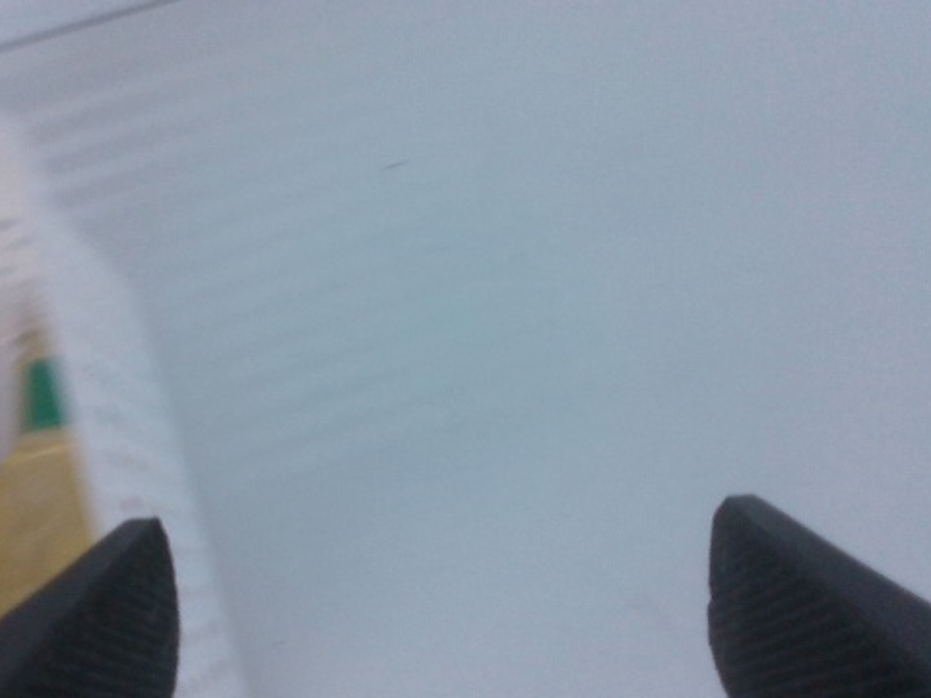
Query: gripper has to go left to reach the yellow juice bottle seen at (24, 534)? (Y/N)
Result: Y
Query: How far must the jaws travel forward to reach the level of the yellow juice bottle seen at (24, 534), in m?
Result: Approx. 0.180 meters
